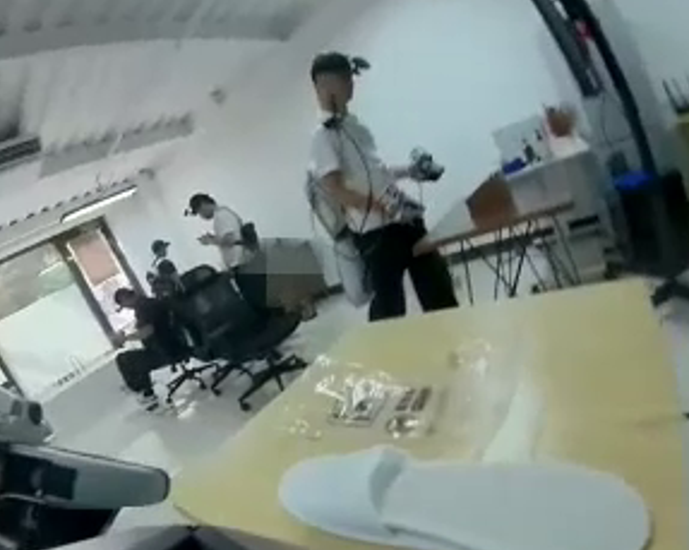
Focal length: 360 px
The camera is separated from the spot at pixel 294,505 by 36 centimetres.
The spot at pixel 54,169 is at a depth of 303 centimetres.
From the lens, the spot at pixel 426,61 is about 329 centimetres away.
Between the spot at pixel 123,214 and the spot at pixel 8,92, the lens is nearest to the spot at pixel 8,92.
